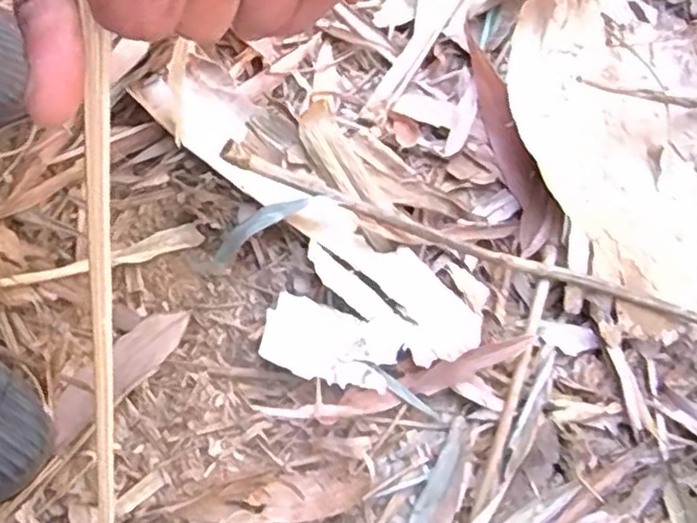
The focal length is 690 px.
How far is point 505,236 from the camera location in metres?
0.635

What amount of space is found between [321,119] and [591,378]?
1.045 feet

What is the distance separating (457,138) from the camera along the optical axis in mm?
649

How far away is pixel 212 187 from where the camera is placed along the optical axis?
567 millimetres

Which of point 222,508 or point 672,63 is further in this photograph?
point 672,63

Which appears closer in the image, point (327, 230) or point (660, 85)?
point (327, 230)

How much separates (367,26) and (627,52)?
0.919 feet

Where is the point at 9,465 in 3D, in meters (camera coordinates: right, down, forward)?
(-0.211, 0.128, 0.427)

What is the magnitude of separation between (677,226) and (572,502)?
29.5 centimetres

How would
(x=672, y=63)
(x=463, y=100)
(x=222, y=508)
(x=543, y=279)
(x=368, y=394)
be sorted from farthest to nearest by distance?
1. (x=672, y=63)
2. (x=463, y=100)
3. (x=543, y=279)
4. (x=368, y=394)
5. (x=222, y=508)

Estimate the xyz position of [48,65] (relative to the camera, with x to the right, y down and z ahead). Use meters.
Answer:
(-0.074, -0.048, 0.169)

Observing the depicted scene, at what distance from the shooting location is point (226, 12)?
0.593ft

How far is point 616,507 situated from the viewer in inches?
22.61

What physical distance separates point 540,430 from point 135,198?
0.374m

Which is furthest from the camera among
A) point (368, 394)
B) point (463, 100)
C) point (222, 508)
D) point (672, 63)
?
point (672, 63)

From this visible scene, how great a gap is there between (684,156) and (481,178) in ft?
0.766

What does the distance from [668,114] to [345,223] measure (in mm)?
383

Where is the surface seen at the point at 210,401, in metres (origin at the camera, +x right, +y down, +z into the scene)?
(-0.103, 0.104, 0.517)

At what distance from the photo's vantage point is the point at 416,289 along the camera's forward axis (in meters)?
0.566

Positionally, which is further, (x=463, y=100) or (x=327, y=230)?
(x=463, y=100)

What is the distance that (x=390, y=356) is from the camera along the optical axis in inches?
20.96

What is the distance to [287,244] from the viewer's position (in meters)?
0.573

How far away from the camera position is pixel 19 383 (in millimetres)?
452
